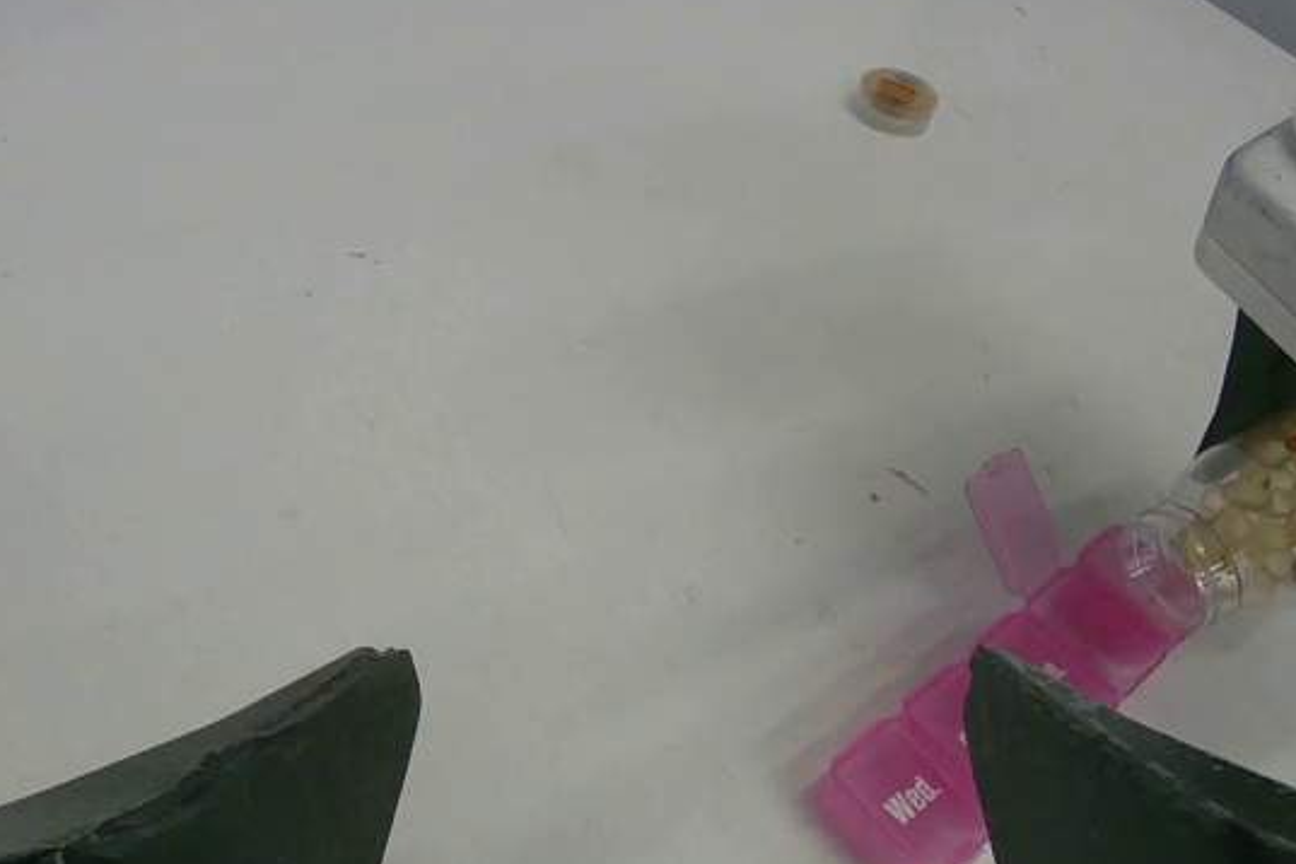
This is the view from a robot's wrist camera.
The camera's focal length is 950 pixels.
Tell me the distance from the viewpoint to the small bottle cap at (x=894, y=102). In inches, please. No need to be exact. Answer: around 18 in
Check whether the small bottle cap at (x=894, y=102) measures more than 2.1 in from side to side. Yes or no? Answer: no
